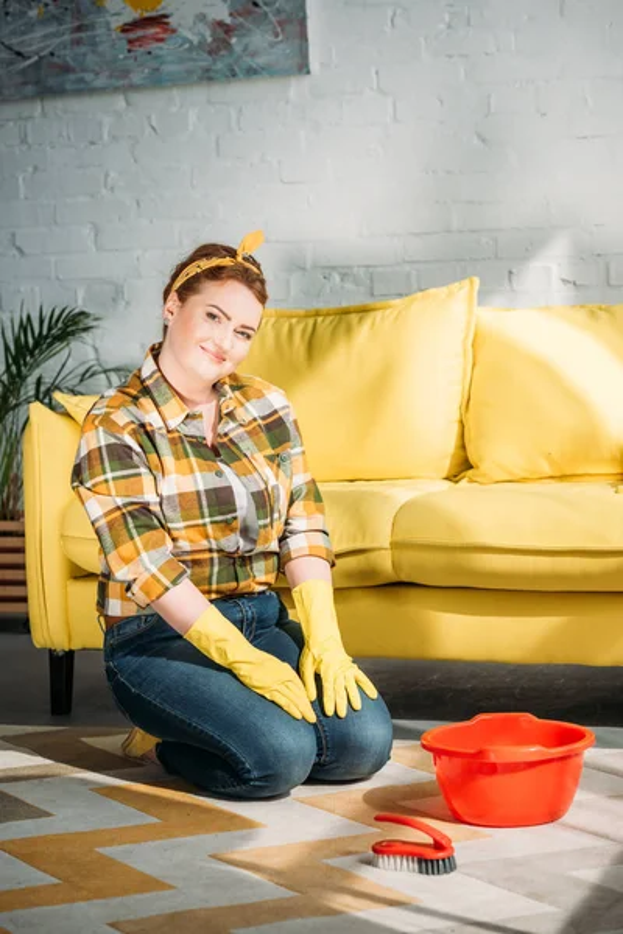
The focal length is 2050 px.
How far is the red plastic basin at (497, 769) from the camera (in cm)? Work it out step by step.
Edge pixels: (420, 741), (594, 741)
Physical span parallel to the image plane: about 31.2 cm
Span in pixels = 594 - 420 = 174 px
Distance = focal length * physical span / span in pixels = 2050 * 31.2 / 174 = 367.6 cm
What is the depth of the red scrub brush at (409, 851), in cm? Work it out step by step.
Edge pixels: (371, 847), (456, 860)
Physical span parallel to the image plane: about 14.3 cm
Span in pixels = sqrt((456 - 371)^2 + (860 - 847)^2) = 86 px
Distance = focal length * physical span / span in pixels = 2050 * 14.3 / 86 = 340.9 cm
